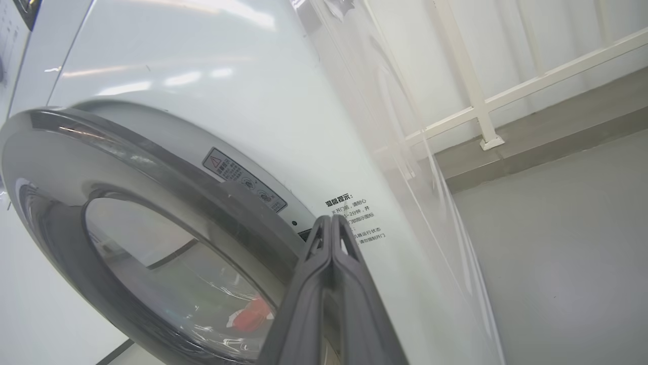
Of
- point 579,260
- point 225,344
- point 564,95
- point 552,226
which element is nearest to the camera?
point 225,344

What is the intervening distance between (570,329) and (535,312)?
0.202 feet

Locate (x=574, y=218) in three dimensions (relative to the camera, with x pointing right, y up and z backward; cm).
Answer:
(64.0, -4.1, -60.0)

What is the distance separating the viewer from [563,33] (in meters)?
0.786

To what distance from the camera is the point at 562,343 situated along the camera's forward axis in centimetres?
42.0

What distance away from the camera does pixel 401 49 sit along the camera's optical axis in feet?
3.215

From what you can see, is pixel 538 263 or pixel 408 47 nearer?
pixel 538 263

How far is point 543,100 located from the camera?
939 mm

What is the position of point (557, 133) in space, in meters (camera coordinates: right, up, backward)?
(0.789, 0.230, -0.796)

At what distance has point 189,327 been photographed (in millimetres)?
399

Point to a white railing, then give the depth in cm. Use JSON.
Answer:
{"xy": [476, 102], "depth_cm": 93.3}

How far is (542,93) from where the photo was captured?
0.928 meters

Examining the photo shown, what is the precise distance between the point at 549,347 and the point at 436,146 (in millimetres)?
873

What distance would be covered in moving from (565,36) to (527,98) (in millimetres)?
222

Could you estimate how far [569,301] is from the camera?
1.534 feet

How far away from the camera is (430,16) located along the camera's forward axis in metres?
0.898

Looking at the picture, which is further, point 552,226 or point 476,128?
point 476,128

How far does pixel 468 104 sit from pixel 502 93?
120 millimetres
